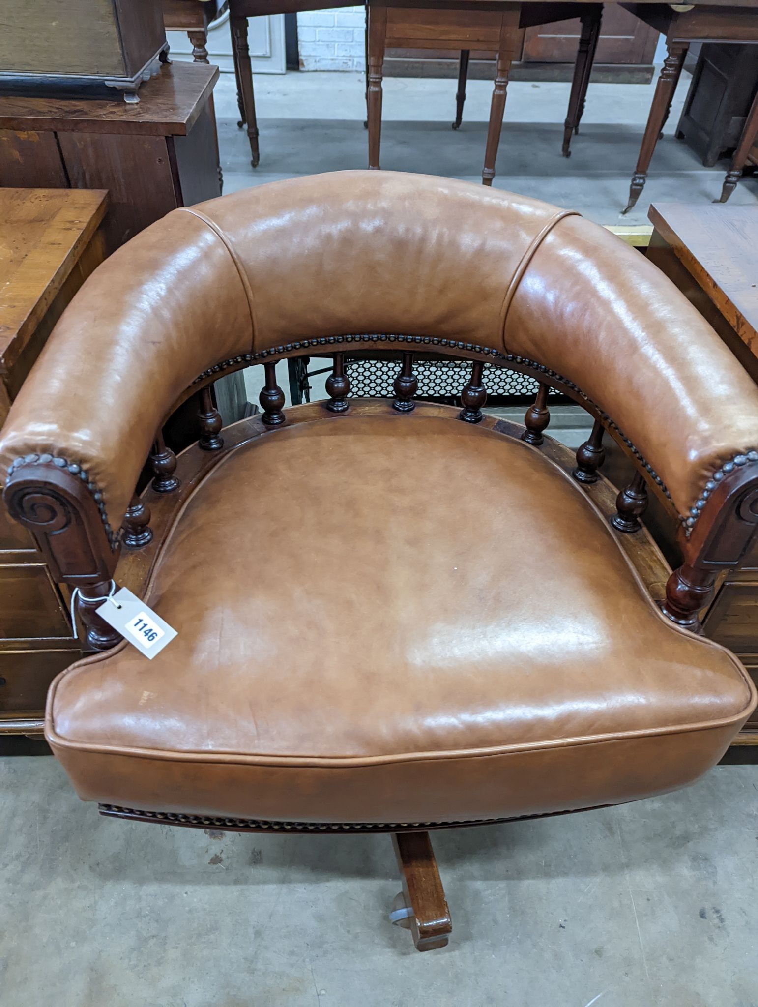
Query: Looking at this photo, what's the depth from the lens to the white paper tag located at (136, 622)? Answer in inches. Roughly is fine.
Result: From the viewpoint of this photo, the white paper tag located at (136, 622) is 33 in away.
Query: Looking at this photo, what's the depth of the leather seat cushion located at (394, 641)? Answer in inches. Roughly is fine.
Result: From the viewpoint of this photo, the leather seat cushion located at (394, 641) is 33 in away.
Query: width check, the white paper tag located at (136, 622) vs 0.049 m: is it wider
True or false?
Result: false
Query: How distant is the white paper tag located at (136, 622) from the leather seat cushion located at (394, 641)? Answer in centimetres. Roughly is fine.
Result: The real-world distance between the leather seat cushion located at (394, 641) and the white paper tag located at (136, 622) is approximately 20 cm.
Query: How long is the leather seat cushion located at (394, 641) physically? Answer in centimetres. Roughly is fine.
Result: Tip to tip, the leather seat cushion located at (394, 641) measures about 53 cm.
